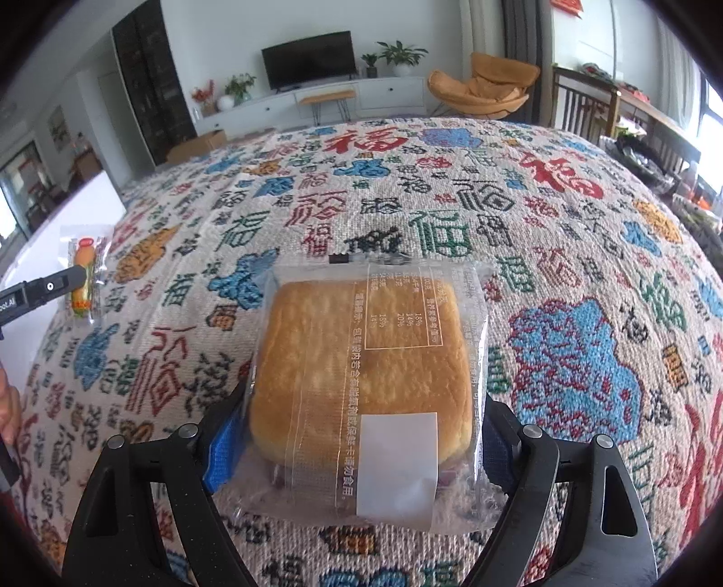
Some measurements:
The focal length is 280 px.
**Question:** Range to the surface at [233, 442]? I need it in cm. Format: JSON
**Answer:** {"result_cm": 7.7}

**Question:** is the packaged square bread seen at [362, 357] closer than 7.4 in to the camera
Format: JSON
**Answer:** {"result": true}

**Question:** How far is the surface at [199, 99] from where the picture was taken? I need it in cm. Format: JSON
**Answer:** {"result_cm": 203.1}

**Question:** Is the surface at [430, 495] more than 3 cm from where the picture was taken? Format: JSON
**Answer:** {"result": true}

